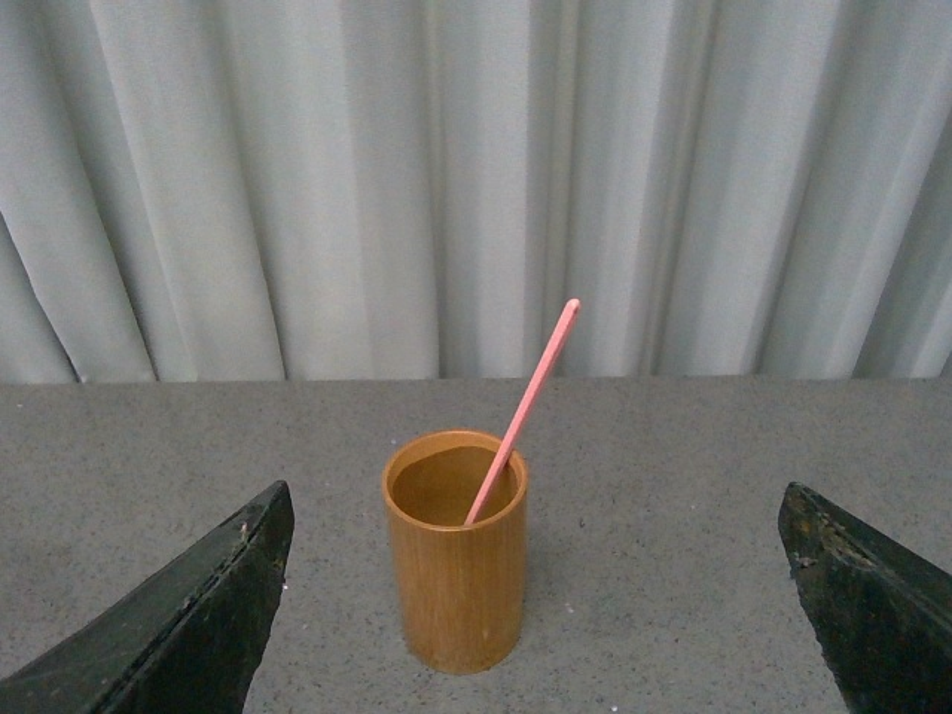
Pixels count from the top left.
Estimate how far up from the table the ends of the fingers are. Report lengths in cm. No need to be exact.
28 cm
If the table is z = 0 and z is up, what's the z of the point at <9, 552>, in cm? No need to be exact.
0 cm
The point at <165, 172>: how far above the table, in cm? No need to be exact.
23 cm
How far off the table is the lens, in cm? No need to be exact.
35 cm
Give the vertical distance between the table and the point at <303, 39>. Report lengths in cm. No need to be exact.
33 cm
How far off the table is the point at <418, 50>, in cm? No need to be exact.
32 cm
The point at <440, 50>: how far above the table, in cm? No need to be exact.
32 cm
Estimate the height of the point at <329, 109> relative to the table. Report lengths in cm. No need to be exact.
28 cm
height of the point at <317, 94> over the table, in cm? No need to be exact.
29 cm
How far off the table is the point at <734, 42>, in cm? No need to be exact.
33 cm
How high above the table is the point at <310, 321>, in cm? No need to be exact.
6 cm
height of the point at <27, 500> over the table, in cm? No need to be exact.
0 cm
